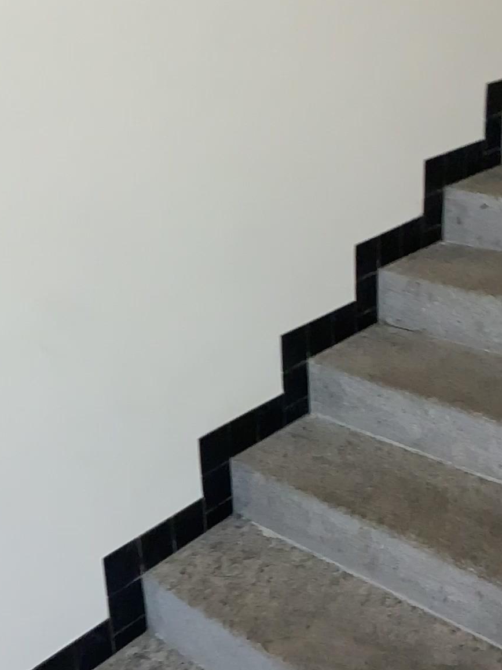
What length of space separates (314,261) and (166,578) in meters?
0.83

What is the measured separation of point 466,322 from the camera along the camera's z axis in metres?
2.31

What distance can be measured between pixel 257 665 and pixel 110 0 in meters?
1.29

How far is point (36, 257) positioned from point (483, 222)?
1353 mm

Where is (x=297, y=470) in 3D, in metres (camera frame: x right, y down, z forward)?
(0.10, 0.31, 2.13)

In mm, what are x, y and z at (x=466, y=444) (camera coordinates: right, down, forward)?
(474, 240, 2064)

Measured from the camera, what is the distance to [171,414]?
2009mm

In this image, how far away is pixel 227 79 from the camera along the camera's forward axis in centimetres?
190

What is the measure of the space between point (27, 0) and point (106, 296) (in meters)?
0.56

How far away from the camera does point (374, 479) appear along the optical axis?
2.08 meters

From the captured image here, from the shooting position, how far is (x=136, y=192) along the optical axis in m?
1.79

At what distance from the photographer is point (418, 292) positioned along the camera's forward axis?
237cm

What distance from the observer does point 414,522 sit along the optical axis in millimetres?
1919

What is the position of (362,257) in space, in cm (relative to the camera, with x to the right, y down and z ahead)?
(29, -20, 241)

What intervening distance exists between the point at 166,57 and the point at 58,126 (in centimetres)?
29

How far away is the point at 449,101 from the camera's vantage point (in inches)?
101

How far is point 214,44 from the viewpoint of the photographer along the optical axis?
1850 millimetres
